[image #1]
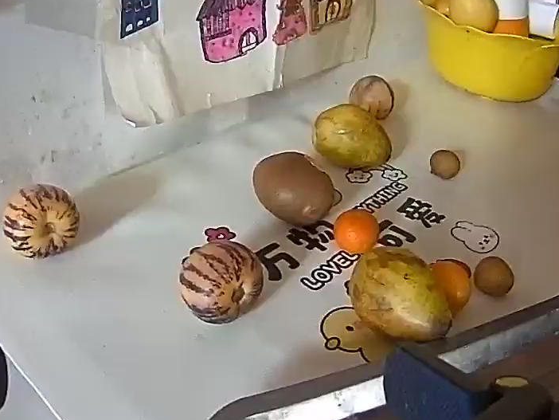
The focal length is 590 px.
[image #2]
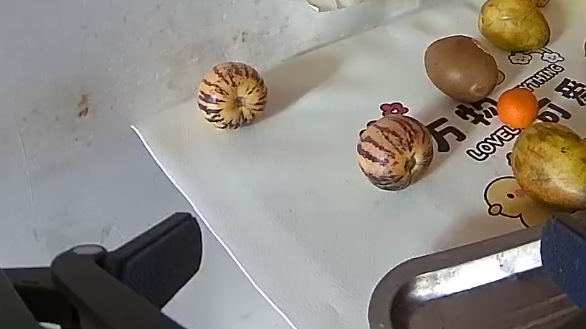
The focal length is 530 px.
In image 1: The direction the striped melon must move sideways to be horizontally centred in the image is right.
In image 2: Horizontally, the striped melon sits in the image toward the right.
